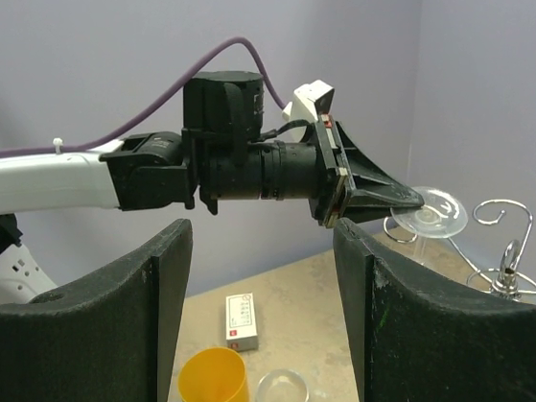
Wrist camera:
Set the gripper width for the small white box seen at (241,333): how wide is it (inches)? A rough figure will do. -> 2 in wide.
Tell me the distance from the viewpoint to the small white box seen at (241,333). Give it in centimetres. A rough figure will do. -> Estimated at 67 cm.
